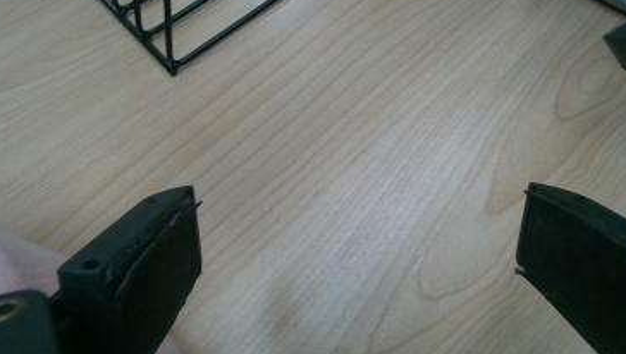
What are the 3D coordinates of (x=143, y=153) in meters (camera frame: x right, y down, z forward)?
(-0.080, -0.011, 0.177)

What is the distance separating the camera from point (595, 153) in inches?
5.93

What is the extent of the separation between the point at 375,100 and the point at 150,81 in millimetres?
118

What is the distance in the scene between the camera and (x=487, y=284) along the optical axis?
133 mm

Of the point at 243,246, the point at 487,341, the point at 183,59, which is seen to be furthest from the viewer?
the point at 183,59

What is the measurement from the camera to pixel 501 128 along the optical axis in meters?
0.16

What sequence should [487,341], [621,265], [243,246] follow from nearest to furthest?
[621,265]
[487,341]
[243,246]

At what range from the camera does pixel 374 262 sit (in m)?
0.14

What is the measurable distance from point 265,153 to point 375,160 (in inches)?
1.94

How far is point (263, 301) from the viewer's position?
0.14 m

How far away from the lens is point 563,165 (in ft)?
0.49

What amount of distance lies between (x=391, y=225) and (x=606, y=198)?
0.276ft

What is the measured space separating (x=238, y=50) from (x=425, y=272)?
0.478 ft

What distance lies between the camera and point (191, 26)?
0.698ft

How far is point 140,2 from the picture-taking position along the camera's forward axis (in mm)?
212

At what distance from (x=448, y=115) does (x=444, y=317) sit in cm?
8.7

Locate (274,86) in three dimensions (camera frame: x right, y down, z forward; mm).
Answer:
(-19, -45, 186)

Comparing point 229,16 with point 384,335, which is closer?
point 384,335

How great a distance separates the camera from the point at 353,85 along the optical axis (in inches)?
7.13

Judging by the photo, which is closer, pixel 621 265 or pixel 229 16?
pixel 621 265

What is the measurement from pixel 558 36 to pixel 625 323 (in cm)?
16.1

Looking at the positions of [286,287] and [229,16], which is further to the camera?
[229,16]

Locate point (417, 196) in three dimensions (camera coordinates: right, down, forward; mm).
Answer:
(43, 8, 152)
